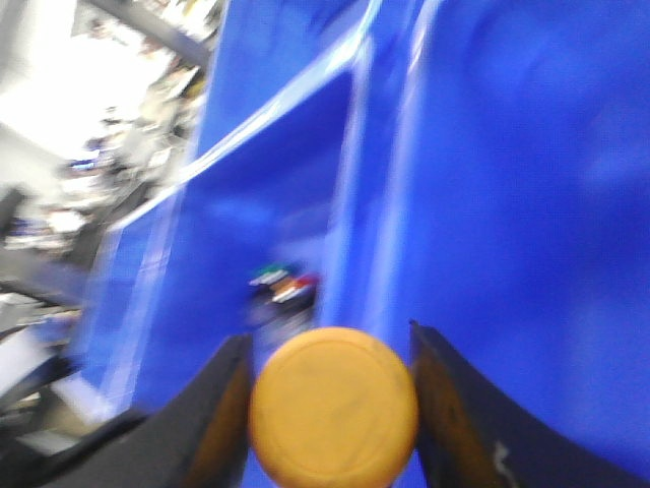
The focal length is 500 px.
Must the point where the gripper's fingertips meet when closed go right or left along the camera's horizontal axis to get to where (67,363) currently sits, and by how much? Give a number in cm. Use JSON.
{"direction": "left", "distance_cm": 15.1}

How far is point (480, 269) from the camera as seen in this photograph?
252 millimetres

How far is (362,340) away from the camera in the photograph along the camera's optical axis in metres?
0.100

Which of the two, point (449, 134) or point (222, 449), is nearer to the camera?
point (222, 449)

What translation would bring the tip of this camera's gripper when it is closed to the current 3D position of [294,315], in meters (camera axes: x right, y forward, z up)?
(-0.039, 0.426, -0.058)

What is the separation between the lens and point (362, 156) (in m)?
0.287

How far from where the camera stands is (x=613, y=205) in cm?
29.9

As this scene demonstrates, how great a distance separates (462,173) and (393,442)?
18.6 cm

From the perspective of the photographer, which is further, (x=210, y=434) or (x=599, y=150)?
(x=599, y=150)

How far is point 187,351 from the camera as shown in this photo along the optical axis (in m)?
0.643

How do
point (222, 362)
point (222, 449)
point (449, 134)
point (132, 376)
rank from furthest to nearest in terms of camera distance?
point (132, 376) → point (449, 134) → point (222, 362) → point (222, 449)

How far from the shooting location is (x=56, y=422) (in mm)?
257

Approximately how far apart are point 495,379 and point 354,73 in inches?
7.78

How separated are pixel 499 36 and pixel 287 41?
0.547 metres

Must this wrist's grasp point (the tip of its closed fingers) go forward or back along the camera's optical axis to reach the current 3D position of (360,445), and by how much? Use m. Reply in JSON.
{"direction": "back", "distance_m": 0.030}

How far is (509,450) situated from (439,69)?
217 millimetres

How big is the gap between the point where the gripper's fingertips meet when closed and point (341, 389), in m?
0.024

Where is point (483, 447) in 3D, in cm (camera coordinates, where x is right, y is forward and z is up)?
(2.1, 6.9, -2.9)

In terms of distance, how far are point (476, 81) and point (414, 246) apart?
10.2 centimetres

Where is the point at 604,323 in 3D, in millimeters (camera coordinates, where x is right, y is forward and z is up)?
(155, 283, -51)

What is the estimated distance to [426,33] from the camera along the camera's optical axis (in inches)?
9.87

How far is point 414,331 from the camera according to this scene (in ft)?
0.358

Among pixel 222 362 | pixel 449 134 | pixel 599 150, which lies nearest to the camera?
pixel 222 362

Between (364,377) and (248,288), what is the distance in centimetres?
61.1

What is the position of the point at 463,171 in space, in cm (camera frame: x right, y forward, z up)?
(6.8, 25.4, 3.2)

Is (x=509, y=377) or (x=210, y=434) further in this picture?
(x=509, y=377)

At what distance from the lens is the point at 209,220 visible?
2.220ft
